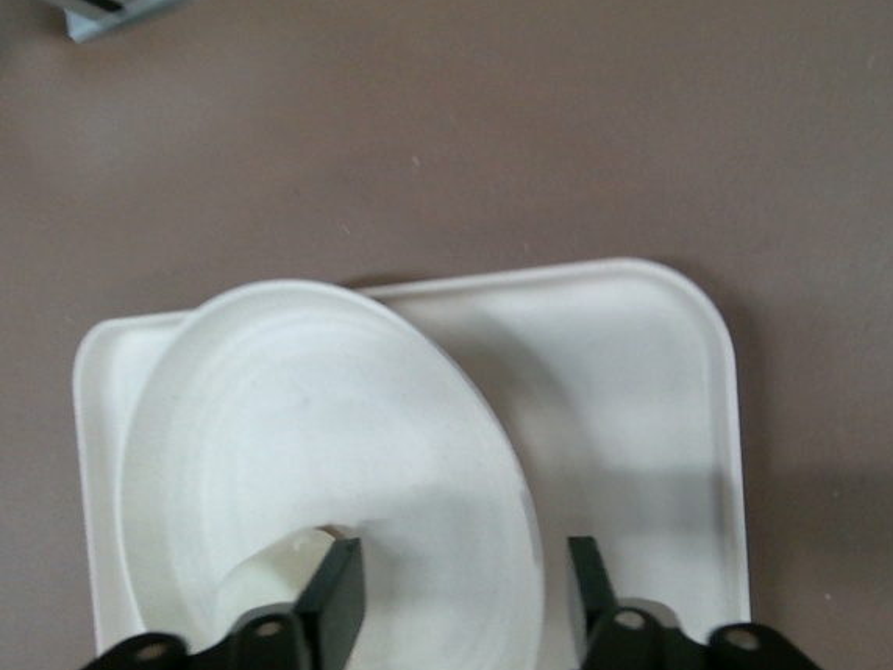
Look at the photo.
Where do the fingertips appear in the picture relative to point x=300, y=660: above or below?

above

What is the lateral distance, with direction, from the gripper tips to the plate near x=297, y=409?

7.5 cm to the left

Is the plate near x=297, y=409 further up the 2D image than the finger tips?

yes

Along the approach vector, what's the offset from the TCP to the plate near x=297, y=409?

9.3 cm

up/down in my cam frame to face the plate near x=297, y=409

up

